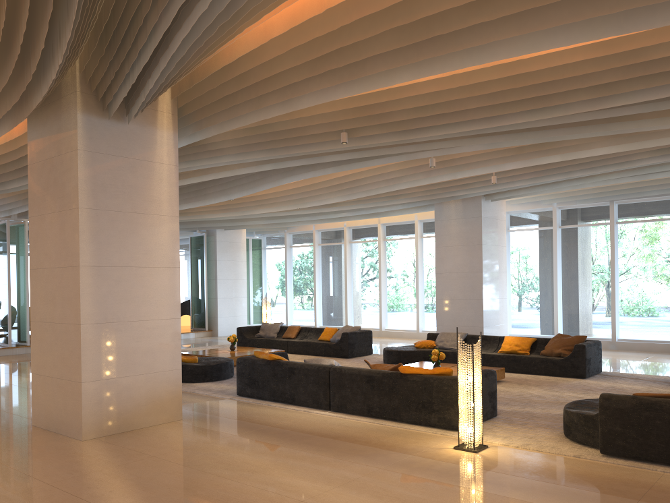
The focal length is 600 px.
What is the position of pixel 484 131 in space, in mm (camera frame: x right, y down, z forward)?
(1871, -1495, 7515)

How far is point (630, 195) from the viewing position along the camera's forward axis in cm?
1340

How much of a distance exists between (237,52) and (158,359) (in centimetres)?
360

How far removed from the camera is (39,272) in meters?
7.15

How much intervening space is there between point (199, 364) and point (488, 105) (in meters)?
6.33

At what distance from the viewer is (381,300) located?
1832 centimetres

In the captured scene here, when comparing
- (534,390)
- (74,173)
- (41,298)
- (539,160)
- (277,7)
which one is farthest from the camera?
(539,160)

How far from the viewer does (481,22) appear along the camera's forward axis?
16.3ft

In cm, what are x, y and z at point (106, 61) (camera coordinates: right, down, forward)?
(-220, -182, 597)

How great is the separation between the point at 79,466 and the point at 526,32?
17.7 feet

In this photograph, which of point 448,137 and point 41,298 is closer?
point 41,298

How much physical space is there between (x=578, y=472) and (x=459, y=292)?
897cm

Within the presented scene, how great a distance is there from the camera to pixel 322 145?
8.37 metres

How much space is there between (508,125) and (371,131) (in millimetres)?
1740

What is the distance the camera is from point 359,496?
4497 millimetres

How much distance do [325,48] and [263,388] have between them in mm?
4756

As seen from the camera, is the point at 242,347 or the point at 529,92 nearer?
the point at 529,92

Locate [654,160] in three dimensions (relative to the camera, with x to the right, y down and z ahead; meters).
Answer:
(5.10, -1.45, 9.45)

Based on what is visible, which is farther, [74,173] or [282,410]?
[282,410]

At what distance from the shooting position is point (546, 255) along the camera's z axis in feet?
49.7

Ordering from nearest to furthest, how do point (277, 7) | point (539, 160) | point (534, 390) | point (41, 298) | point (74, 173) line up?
point (277, 7)
point (74, 173)
point (41, 298)
point (534, 390)
point (539, 160)

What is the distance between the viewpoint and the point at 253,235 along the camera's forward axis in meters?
22.3

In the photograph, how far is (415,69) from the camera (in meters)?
5.55
